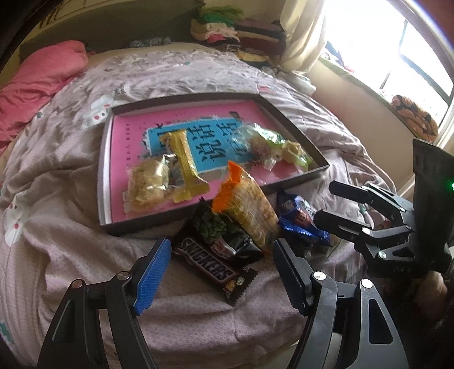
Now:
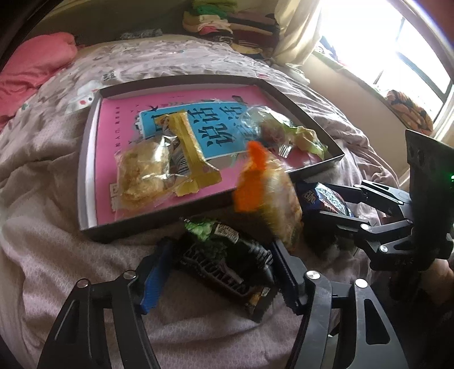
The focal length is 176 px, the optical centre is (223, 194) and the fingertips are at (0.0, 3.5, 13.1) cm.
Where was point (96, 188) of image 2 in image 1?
[111, 195]
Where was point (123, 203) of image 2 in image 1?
[133, 207]
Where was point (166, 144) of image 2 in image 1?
[166, 161]
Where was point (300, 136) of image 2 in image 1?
[286, 150]
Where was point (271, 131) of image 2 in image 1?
[258, 147]
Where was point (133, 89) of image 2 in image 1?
[141, 107]
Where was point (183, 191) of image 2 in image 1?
[179, 198]
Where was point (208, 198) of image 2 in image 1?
[197, 205]
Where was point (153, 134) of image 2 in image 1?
[157, 151]
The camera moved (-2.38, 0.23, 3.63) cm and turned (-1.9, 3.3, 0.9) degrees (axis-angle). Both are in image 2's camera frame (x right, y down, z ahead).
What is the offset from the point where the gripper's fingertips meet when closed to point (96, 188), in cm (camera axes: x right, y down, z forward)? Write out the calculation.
In image 1: (111, 195)
Lens distortion: too large to triangulate
Depth by eye ≈ 12.9 cm
Right of the camera ≈ -11.6 cm
Down from the camera ≈ -0.5 cm
Offset = (right, down, depth) - fingertips = (-11.6, -0.5, 12.9) - (0.0, 3.5, 13.1) = (-11.6, -4.0, -0.2) cm
Between the fingers? no
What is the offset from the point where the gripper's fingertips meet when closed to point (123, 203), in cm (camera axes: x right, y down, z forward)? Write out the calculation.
In image 1: (133, 207)
Lens distortion: too large to triangulate
Depth by eye ≈ 11.6 cm
Right of the camera ≈ -7.5 cm
Down from the camera ≈ 0.7 cm
Offset = (right, down, depth) - fingertips = (-7.5, 0.7, 11.6) - (0.0, 3.5, 13.1) = (-7.5, -2.8, -1.5) cm
Between the fingers? no
